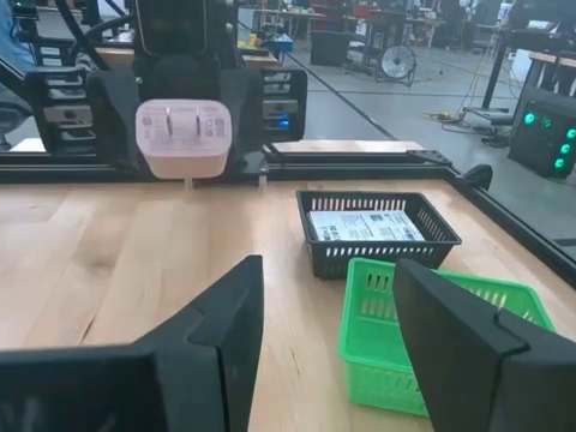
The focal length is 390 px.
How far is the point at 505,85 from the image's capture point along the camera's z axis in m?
4.213

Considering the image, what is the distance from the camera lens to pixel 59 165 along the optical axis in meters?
0.566

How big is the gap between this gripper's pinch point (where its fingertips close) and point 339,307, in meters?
0.265

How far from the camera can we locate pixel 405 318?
9.7 centimetres

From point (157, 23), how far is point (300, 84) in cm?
10.6

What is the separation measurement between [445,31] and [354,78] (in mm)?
1239

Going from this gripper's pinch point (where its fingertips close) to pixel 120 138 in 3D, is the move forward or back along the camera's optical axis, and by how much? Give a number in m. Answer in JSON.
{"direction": "forward", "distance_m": 0.148}

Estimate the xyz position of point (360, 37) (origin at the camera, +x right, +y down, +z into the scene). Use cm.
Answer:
(94.8, -231.7, 499.8)

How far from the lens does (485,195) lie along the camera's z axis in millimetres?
569

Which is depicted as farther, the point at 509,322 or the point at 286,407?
the point at 286,407

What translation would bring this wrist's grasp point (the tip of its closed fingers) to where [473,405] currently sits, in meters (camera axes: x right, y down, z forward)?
(0.018, 0.016, -0.040)

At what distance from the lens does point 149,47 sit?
25.4cm

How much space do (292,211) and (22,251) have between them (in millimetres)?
306

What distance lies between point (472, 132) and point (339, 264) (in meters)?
4.084

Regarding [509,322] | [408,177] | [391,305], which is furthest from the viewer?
[408,177]

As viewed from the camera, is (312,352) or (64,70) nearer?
(64,70)

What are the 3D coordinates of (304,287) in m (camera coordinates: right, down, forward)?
(0.017, 0.071, 0.387)

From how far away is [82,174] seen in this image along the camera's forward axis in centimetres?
55.5

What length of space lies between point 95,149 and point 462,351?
0.276 meters

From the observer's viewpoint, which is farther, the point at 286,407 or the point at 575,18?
the point at 575,18

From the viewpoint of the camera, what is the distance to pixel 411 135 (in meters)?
3.622

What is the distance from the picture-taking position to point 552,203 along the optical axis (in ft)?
8.509

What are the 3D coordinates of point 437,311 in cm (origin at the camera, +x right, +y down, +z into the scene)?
(3.1, 2.0, 8.0)

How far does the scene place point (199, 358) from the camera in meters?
0.053

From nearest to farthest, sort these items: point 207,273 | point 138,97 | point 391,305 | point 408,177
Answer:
point 138,97 < point 391,305 < point 207,273 < point 408,177

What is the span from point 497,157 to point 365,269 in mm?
3573

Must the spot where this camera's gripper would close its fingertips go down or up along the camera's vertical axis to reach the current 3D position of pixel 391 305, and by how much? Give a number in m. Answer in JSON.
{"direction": "down", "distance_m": 0.061}
